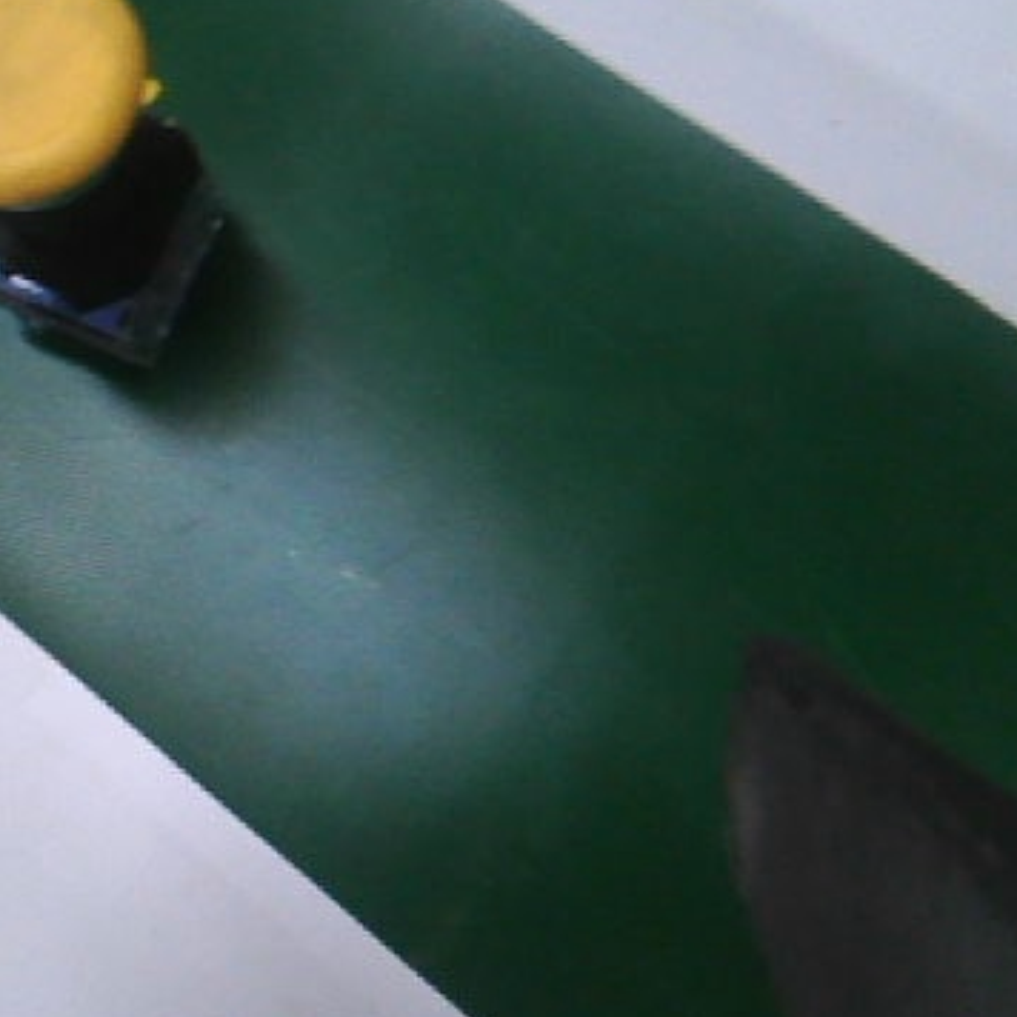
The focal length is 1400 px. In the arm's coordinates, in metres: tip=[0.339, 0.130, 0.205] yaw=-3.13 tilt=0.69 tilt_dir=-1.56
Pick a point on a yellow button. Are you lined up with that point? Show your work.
Yellow button: at (4, 81)
Spot straight below the gripper: (339, 816)
Gap right in the picture ≈ -0.042 m
Gap up in the picture ≈ 0.090 m
Picture right, in the arm's axes = (cos(yaw), sin(yaw)) = (cos(-3.13), sin(-3.13)) = (-1.000, -0.012)
Picture up, in the arm's axes = (-sin(yaw), cos(yaw)) = (0.012, -1.000)
Move = gap right × picture right + gap up × picture up = -0.042 × (-1.000, -0.012) + 0.090 × (0.012, -1.000) = (0.043, -0.089) m
Target = tip + move = (0.339, 0.130) + (0.043, -0.089) = (0.382, 0.041) m
Length of the move = √(0.043² + (-0.089)²) = 0.099 m
Lined up (within 0.02 m)? 0.099 ≥ 0.02, so no
